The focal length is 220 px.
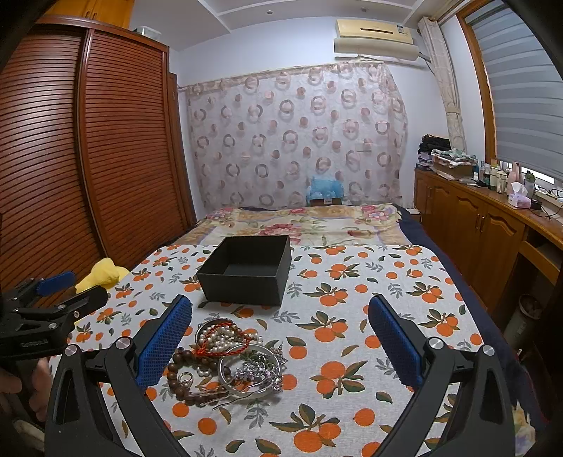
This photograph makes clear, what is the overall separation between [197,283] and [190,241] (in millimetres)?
845

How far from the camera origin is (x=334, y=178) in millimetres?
2116

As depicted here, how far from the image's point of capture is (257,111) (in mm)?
1935

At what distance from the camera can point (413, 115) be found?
5.426 feet

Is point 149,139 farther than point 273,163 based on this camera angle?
No

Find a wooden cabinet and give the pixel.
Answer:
(486,225)

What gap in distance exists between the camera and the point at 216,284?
31.3 centimetres

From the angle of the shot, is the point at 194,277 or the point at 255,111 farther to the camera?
the point at 255,111

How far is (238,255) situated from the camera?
42.5 cm

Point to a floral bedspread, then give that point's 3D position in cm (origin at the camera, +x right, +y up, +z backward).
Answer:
[306,221], at (17.0, 9.8, -140.1)

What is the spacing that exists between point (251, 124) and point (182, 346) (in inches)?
86.30

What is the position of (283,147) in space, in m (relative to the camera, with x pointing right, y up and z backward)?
(0.027, 0.909, -2.063)

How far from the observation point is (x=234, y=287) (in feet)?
1.014

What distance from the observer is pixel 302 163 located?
6.928ft

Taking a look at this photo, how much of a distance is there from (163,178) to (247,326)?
1272 mm

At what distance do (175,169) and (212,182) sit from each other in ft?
3.349

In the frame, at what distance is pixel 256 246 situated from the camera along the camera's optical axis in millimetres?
414

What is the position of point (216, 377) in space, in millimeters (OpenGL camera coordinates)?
(-75, -165, -208)
